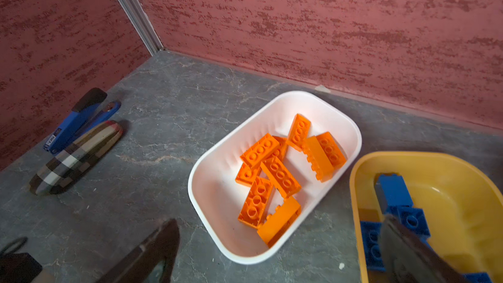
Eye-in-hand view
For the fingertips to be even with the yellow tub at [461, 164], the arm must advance 140 millimetres.
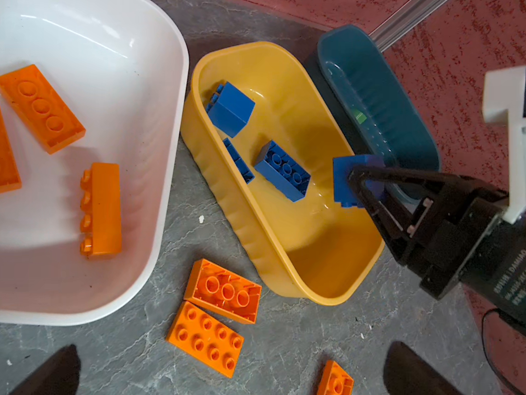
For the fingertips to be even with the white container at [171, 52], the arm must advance 238 millimetres.
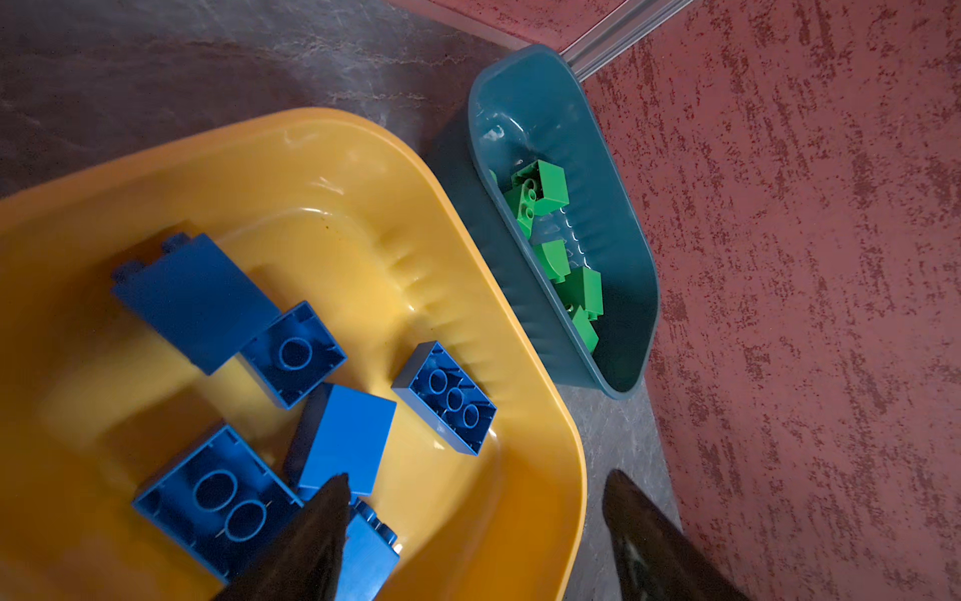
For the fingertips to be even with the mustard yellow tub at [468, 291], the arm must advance 106 millimetres.
